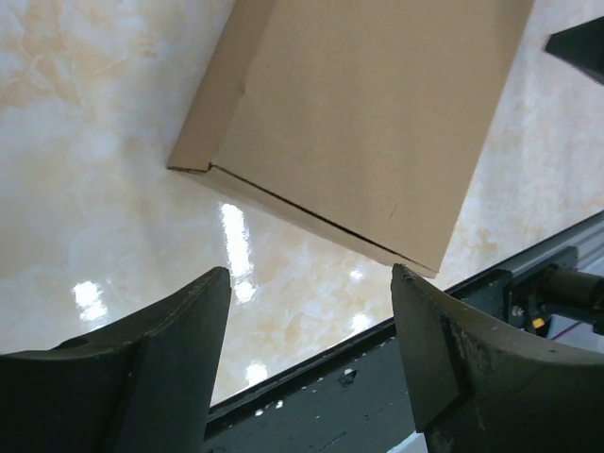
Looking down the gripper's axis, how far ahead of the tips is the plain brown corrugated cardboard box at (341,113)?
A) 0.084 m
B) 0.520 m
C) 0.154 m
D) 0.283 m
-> A) 0.084 m
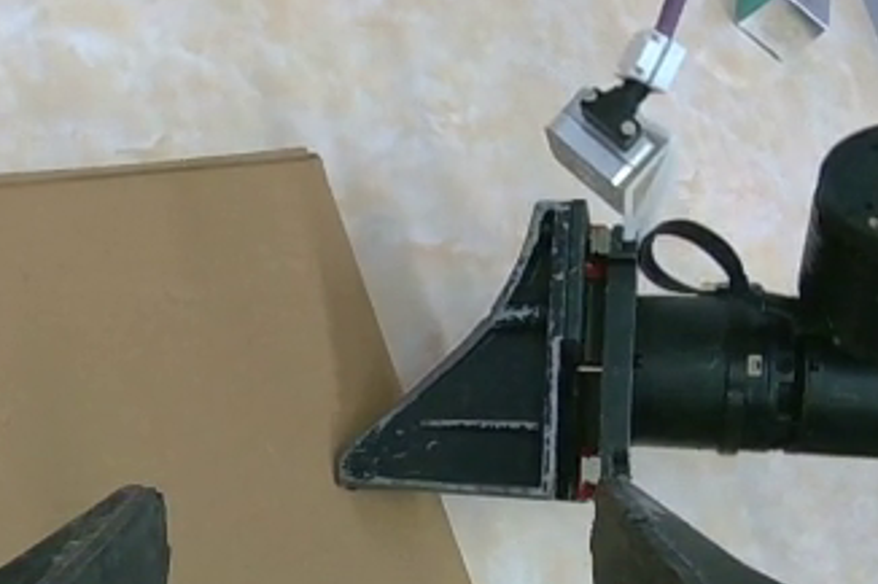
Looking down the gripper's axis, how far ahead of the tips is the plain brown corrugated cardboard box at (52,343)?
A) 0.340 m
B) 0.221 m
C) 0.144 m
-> C) 0.144 m
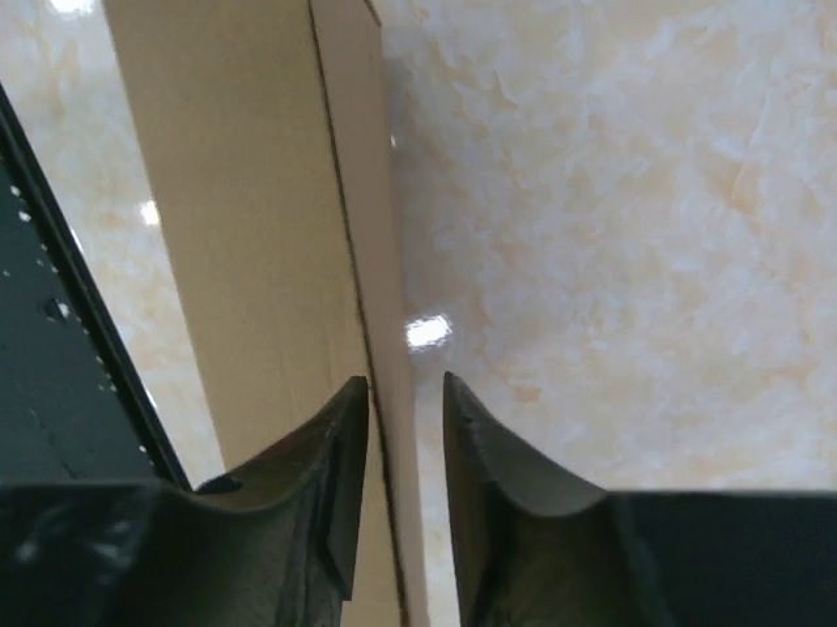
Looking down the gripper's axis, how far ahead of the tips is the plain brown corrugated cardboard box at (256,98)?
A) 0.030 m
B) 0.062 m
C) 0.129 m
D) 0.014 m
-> B) 0.062 m
